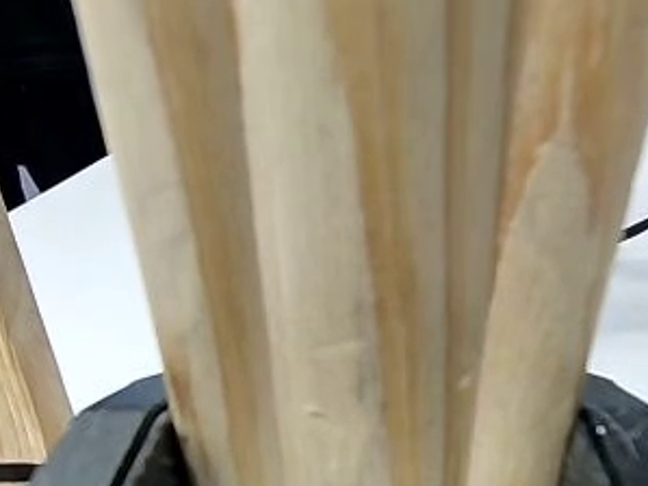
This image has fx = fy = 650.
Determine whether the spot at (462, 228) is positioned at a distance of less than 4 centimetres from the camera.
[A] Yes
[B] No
B
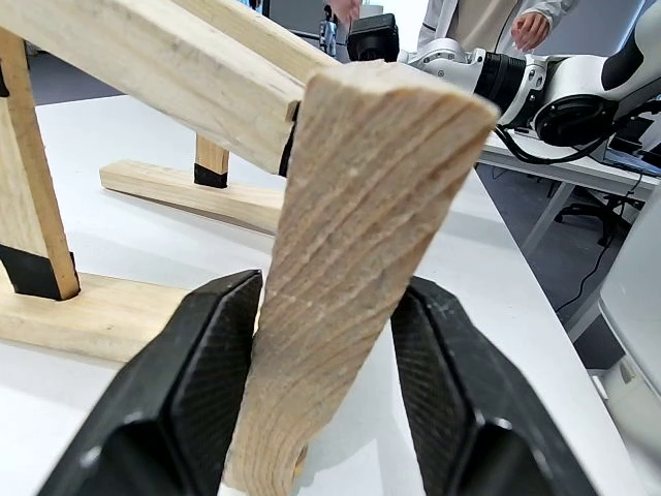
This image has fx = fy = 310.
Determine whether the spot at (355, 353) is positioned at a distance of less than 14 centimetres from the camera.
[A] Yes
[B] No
A
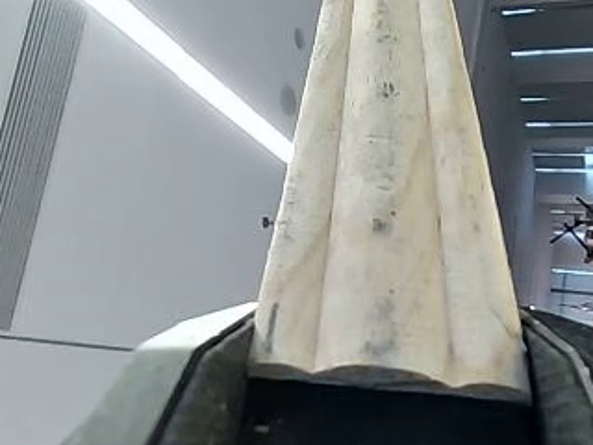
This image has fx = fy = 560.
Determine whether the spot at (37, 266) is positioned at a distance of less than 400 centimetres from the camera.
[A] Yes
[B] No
A
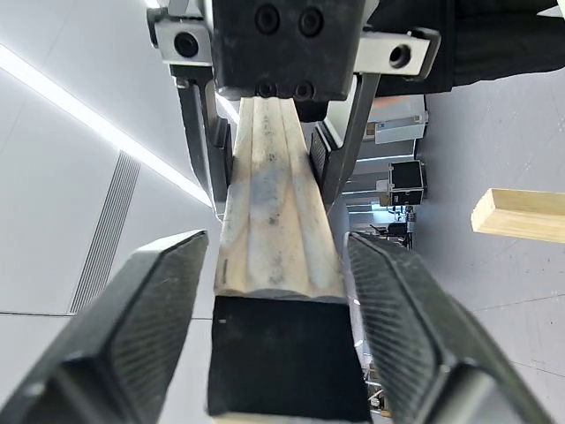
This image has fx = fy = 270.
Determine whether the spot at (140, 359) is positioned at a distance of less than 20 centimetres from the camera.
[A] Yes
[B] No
A
